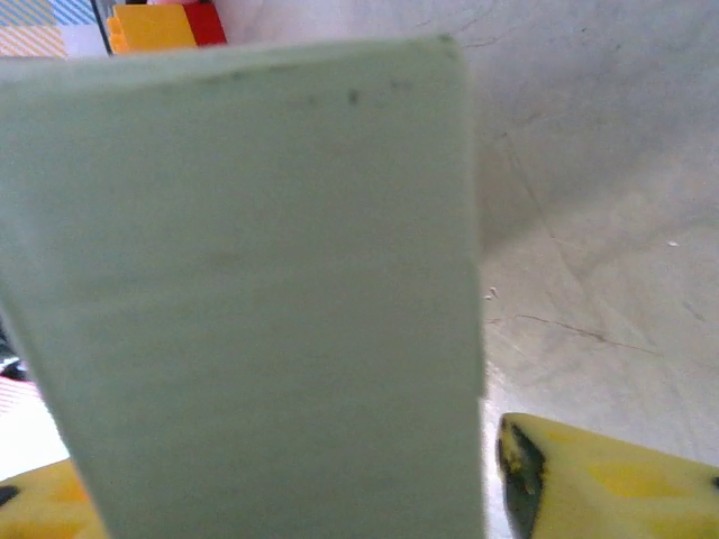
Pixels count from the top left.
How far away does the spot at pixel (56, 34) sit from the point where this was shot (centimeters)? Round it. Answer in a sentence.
The depth is 56 centimetres.
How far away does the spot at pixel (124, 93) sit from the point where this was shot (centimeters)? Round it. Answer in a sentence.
The depth is 4 centimetres.
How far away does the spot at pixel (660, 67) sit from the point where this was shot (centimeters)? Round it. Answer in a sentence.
The depth is 8 centimetres.
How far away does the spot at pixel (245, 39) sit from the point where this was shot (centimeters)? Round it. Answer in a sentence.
The depth is 25 centimetres.
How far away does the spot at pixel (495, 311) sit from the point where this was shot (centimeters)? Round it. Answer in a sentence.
The depth is 14 centimetres.
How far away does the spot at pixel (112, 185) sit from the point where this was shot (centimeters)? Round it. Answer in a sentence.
The depth is 4 centimetres.
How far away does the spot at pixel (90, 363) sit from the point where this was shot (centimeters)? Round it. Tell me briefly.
About 5 centimetres from the camera.
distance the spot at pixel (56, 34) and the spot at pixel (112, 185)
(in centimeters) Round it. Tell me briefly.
Roughly 69 centimetres in a straight line.
